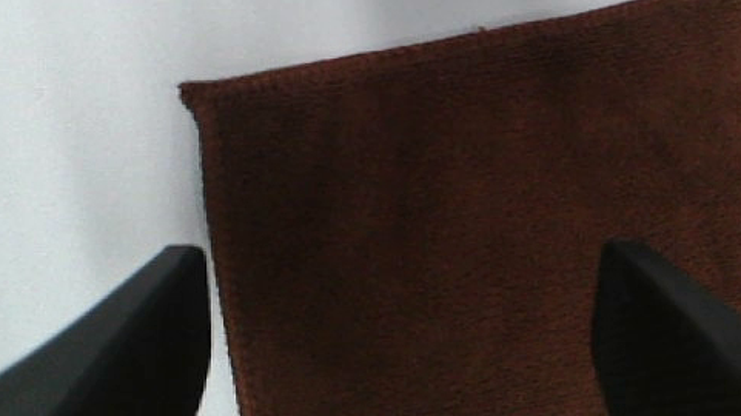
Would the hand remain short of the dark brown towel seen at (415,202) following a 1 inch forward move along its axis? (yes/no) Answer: yes
